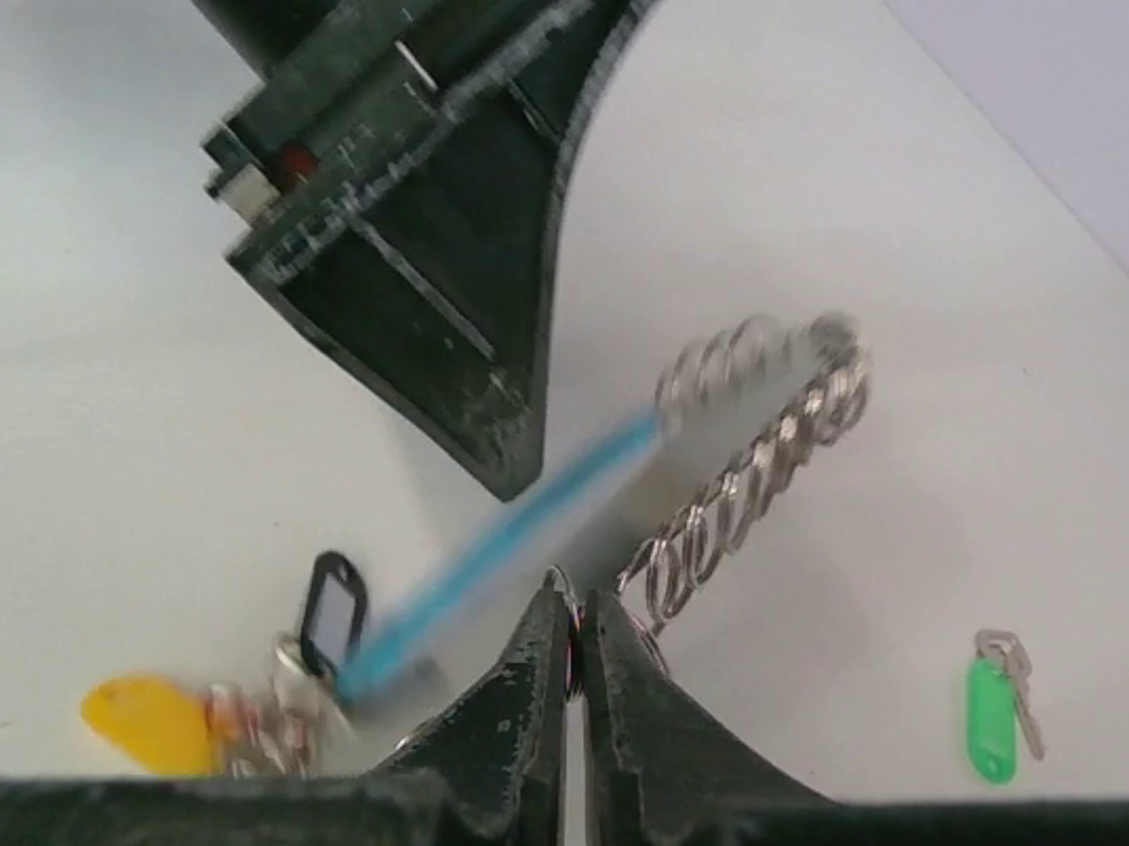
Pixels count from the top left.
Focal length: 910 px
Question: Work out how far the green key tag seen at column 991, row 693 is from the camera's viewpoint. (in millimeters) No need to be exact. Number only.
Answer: 344

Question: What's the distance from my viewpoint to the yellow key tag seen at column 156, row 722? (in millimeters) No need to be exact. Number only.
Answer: 234

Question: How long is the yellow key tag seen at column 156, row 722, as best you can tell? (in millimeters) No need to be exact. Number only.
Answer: 38

